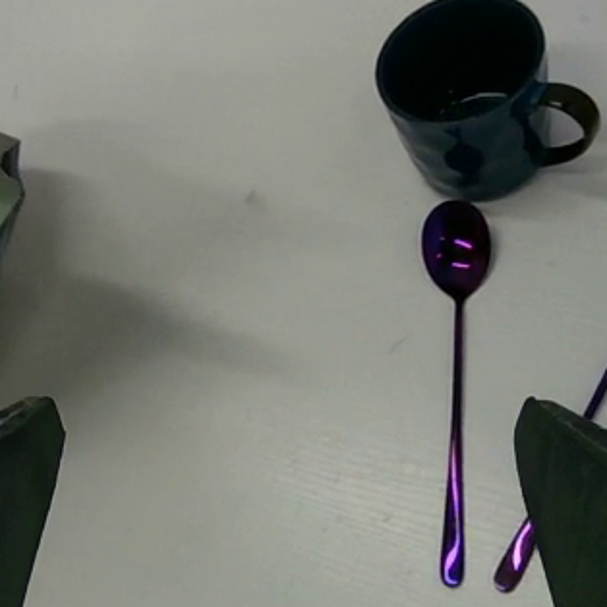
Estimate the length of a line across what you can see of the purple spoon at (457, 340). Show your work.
Actual span ~ 20.4 cm
Edge pixels: (457, 202), (457, 584)
Apparent span = 584 - 202 = 382 px
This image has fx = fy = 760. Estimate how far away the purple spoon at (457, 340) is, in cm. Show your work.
Depth = focal length * actual span / apparent span = 760 * 20.4 / 382 = 40.6 cm
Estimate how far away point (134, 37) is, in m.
0.640
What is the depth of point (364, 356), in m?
0.438
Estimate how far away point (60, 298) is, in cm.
54.1
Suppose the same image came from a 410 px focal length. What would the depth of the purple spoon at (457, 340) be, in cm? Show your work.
Depth = focal length * actual span / apparent span = 410 * 20.4 / 382 = 21.9 cm
